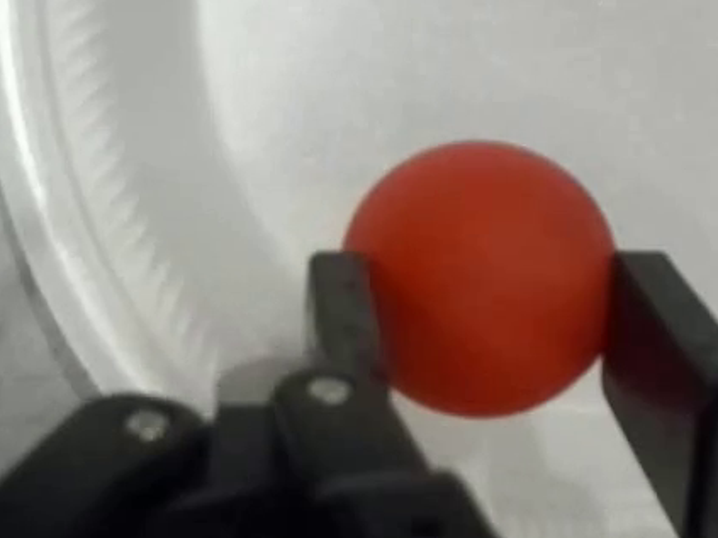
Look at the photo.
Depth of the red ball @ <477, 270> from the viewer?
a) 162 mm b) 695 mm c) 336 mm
a) 162 mm
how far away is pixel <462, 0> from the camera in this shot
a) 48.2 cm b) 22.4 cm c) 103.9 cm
b) 22.4 cm
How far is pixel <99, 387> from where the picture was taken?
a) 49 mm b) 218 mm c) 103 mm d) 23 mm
b) 218 mm
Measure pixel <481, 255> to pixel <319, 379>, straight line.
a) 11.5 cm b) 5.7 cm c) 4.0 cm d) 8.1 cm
c) 4.0 cm
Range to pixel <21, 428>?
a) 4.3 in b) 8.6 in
b) 8.6 in
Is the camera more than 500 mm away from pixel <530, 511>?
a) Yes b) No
b) No
